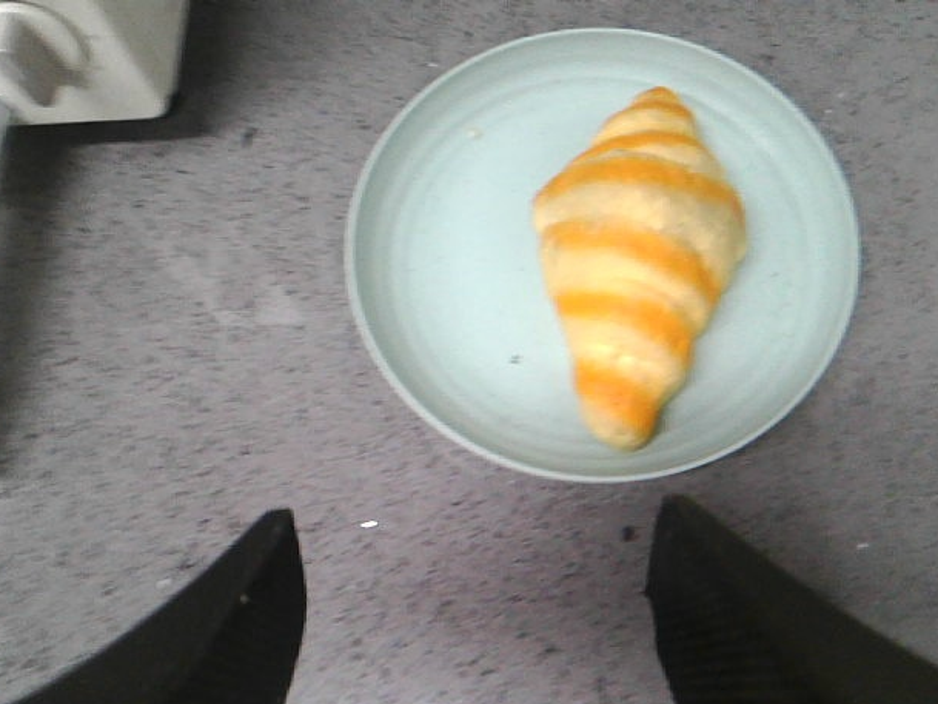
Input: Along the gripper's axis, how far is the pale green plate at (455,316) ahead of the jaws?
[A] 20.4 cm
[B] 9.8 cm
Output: A
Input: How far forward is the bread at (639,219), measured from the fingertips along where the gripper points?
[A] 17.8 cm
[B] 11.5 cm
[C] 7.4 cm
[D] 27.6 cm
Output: A
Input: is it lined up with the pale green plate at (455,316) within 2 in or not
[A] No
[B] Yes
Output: B
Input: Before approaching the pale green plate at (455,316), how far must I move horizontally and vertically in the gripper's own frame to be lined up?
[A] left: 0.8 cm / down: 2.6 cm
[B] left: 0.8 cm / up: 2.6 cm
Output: A
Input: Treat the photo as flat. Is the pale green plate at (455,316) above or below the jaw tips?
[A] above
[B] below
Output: A
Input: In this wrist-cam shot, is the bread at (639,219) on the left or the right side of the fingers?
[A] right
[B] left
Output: A
